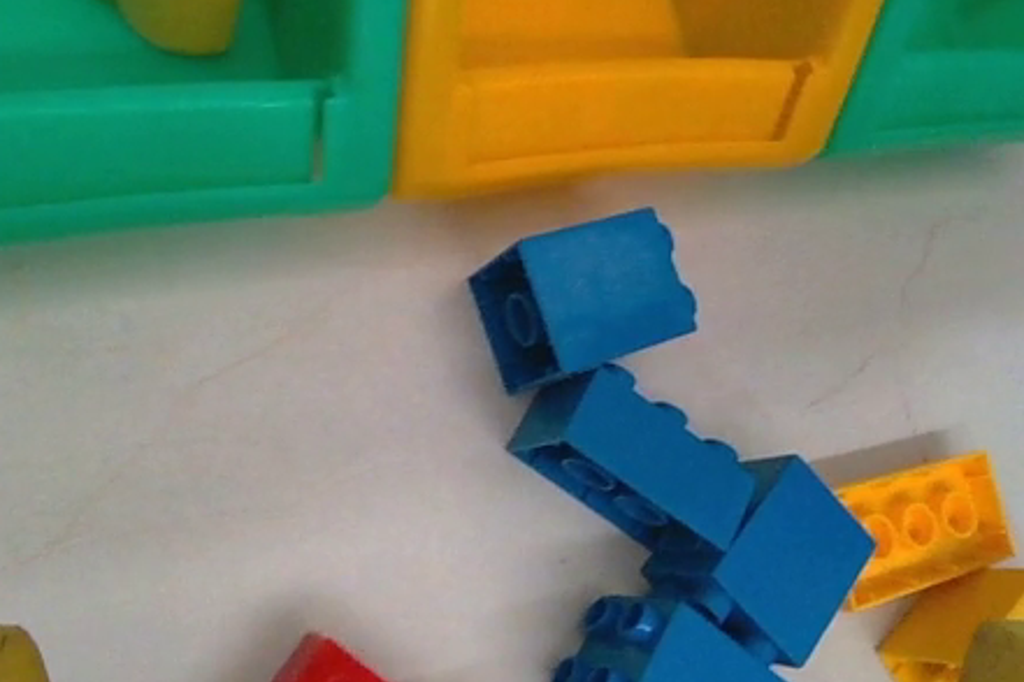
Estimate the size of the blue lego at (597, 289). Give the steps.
Real size ≈ 4.7 cm
Endpoints: (486, 329), (673, 263)
Size in the image = √((673 − 486)² + (329 − 263)²) = 198 px
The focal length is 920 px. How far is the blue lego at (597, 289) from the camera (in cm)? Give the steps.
Depth = focal length × real size / size in the image = 920 × 4.7 / 198 = 21.8 cm
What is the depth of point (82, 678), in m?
0.179
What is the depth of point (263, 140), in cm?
17.5
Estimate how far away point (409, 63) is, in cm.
17.5
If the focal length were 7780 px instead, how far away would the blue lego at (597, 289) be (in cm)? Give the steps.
Depth = focal length × real size / size in the image = 7780 × 4.7 / 198 = 184.7 cm
